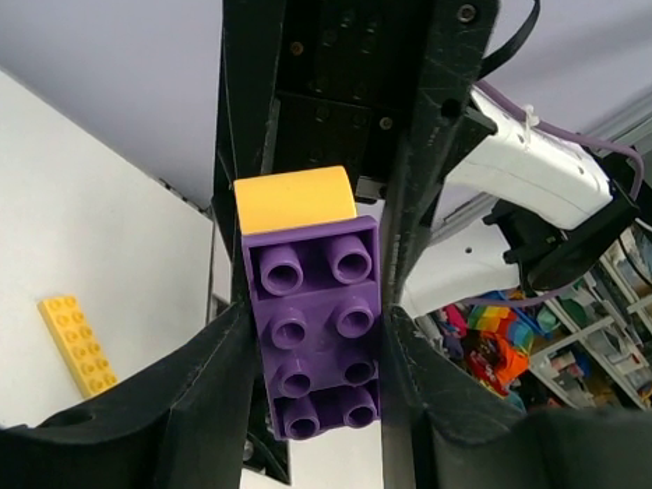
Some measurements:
3D dist the yellow brick @ (295, 203) to the purple brick @ (317, 344): 1.5 inches
the yellow brick @ (295, 203) depth (from camera): 5.6 inches
camera-to-purple brick @ (317, 344) distance: 5.2 inches
depth at pixel (80, 46): 24.9 inches
pixel (172, 372) observed depth: 3.7 inches
pixel (485, 136) depth estimate: 13.3 inches
